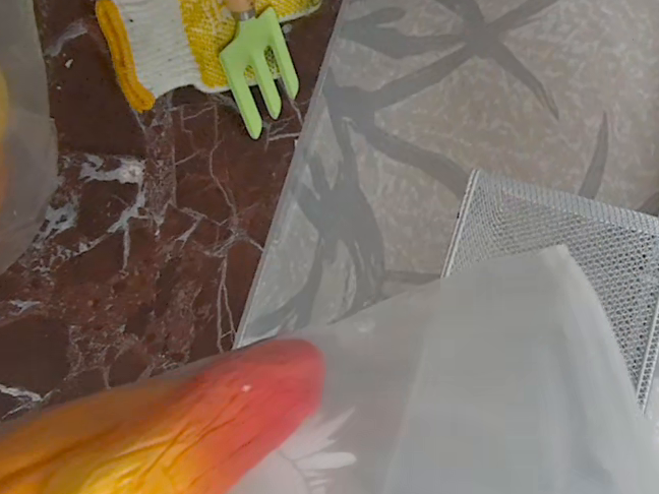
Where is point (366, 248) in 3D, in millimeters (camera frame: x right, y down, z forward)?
(44, 0, 735)

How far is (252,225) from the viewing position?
2.225 ft

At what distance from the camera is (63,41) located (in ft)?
1.575

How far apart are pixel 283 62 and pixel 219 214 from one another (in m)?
0.135

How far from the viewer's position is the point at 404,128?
73.2cm

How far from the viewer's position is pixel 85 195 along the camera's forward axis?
527 mm

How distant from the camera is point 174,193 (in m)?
0.589

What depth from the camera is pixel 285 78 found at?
63.8 cm

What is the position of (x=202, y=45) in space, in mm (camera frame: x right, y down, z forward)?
(-88, -144, 558)

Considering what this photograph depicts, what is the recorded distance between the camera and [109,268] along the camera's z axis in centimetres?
56.2

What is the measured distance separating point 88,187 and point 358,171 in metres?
0.294

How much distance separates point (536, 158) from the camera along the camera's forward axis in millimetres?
658

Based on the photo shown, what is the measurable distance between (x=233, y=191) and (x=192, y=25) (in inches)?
5.80

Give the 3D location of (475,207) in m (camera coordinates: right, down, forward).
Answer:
(0.123, -0.031, 0.565)

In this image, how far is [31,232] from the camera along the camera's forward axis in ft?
1.627
